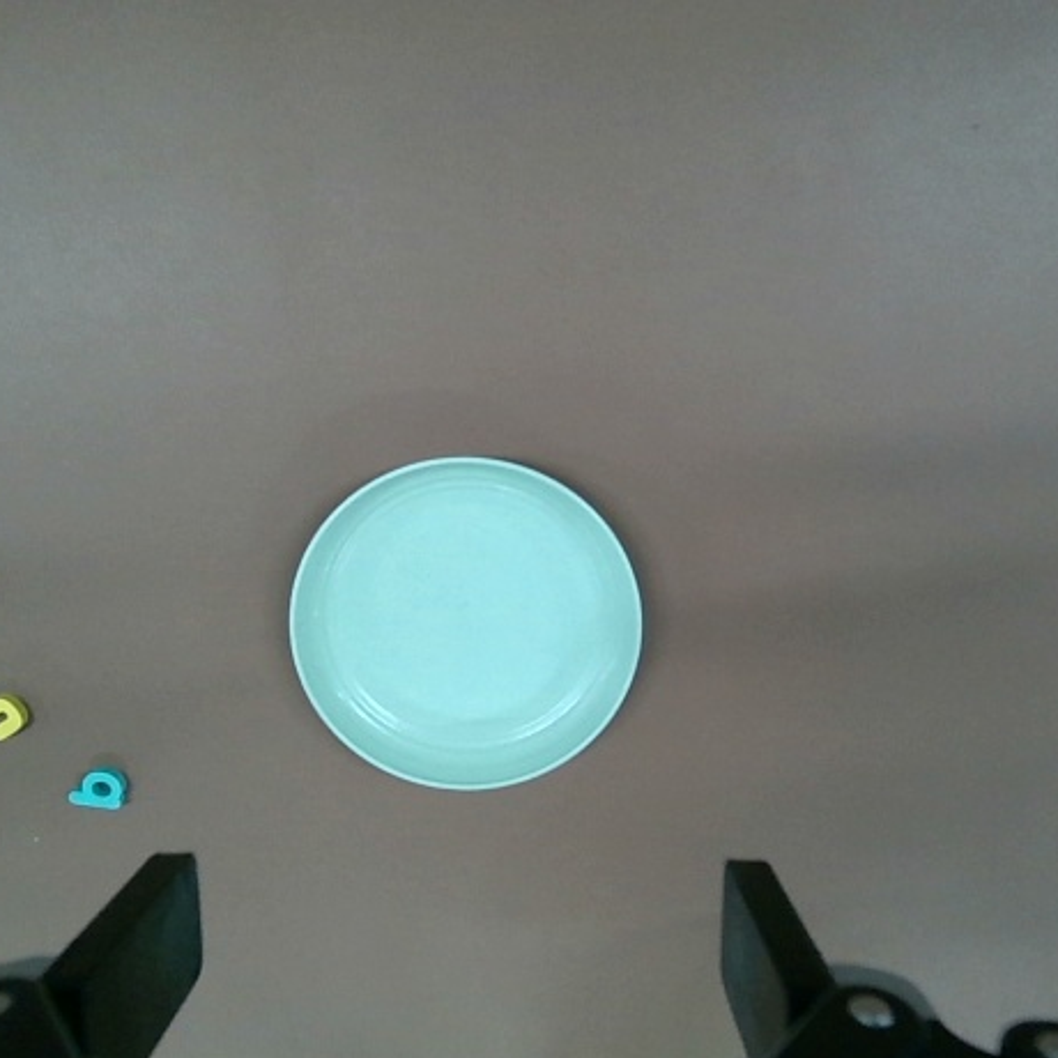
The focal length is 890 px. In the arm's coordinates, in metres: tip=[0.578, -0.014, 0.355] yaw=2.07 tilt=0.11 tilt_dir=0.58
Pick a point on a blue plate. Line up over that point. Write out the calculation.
Blue plate: at (463, 596)
Where the gripper would land: (496, 522)
Error right in the image ≈ -0.021 m
Error up in the image ≈ -0.044 m
Image right, in the arm's axes = (cos(yaw), sin(yaw)) = (cos(2.07), sin(2.07)) = (-0.479, 0.878)
Image up, in the arm's axes = (-sin(yaw), cos(yaw)) = (-0.878, -0.479)
Move = error right × image right + error up × image up = -0.021 × (-0.479, 0.878) + (-0.044) × (-0.878, -0.479) = (0.049, 0.003) m
Goal = tip + move = (0.578, -0.014) + (0.049, 0.003) = (0.627, -0.011) m
Distance to move = √(0.049² + 0.003²) = 0.049 m
Lined up before the move (within 0.02 m)? 0.049 ≥ 0.02, so no
